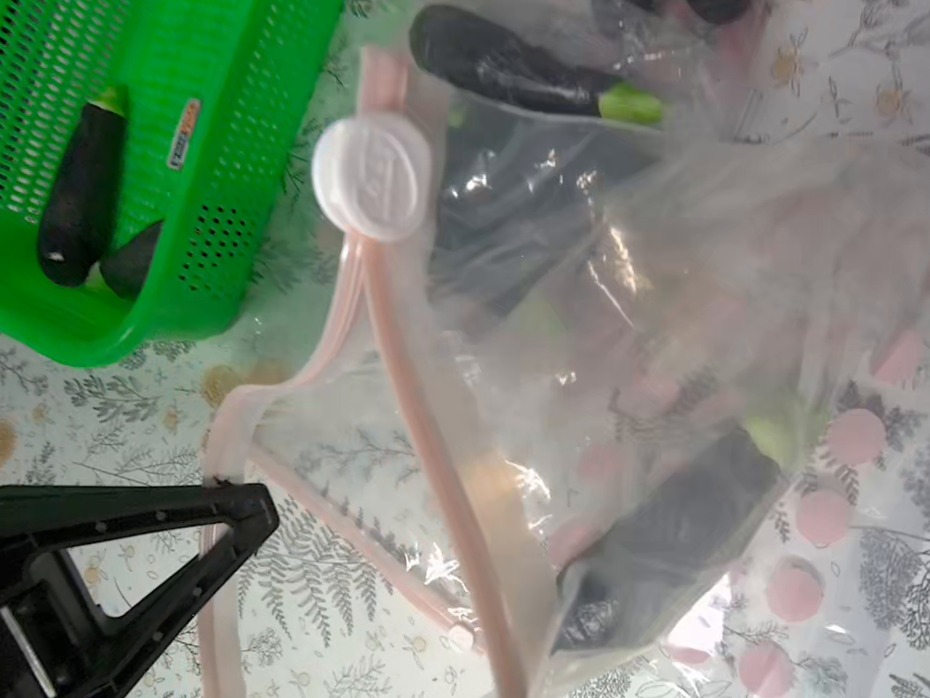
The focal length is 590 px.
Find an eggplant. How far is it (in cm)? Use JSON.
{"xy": [470, 51], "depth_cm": 35.1}
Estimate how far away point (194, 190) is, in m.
0.35
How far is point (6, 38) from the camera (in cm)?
44.4
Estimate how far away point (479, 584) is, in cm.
8.9
